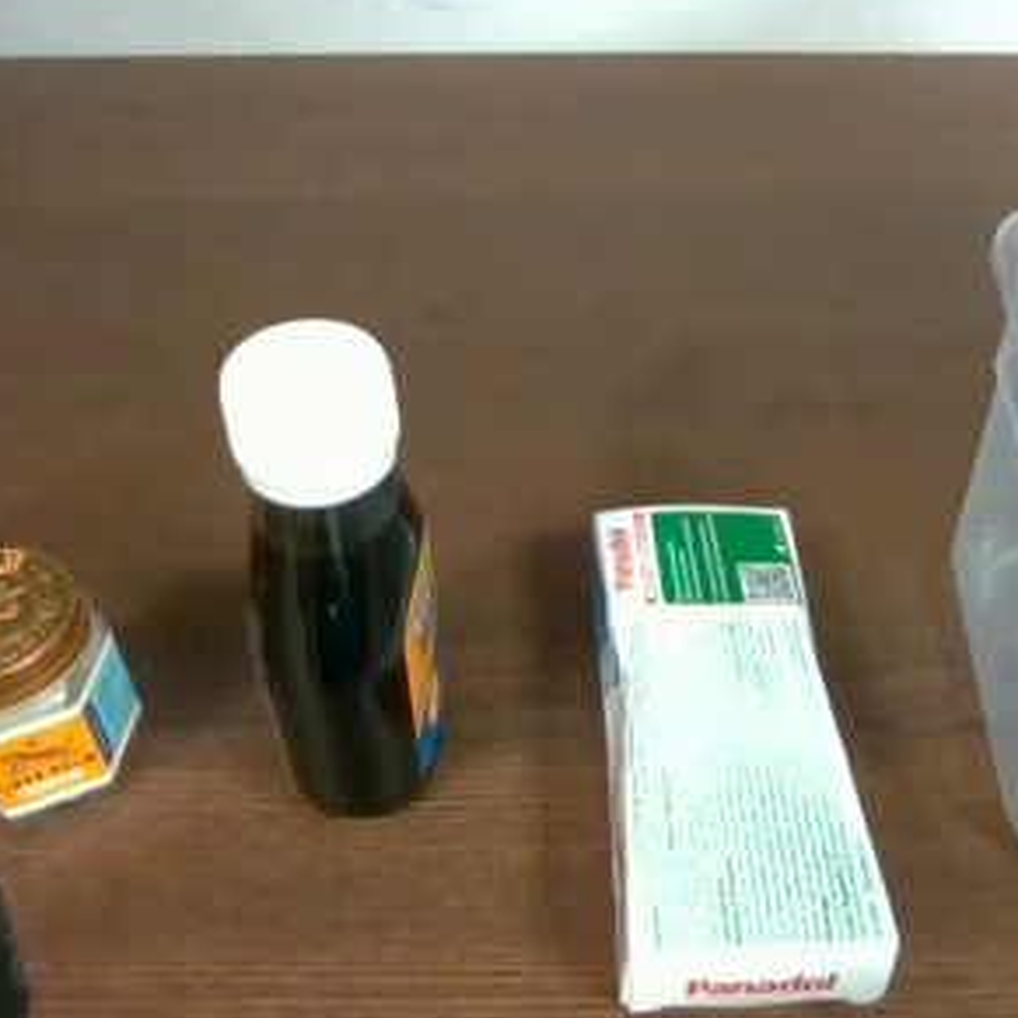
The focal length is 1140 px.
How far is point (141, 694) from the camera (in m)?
0.286
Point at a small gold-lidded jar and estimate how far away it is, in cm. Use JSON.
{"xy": [12, 683], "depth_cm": 22.9}
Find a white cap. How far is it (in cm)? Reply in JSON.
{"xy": [309, 390], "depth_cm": 19.6}
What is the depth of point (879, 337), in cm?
40.1
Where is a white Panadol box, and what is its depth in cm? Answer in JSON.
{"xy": [753, 897], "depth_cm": 21.9}
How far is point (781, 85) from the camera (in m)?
0.554
